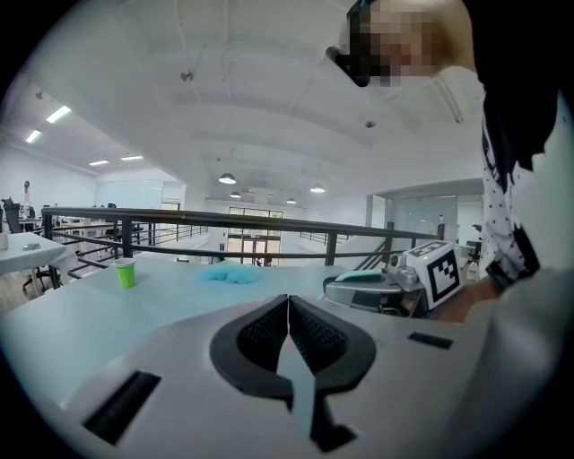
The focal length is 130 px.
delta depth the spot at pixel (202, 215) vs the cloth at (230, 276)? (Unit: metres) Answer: About 0.18 meters.
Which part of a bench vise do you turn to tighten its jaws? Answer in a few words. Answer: The handle on its screw
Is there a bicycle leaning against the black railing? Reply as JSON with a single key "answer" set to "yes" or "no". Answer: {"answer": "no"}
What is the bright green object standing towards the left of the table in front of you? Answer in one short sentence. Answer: It is a green cup.
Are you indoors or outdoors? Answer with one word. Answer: Indoors
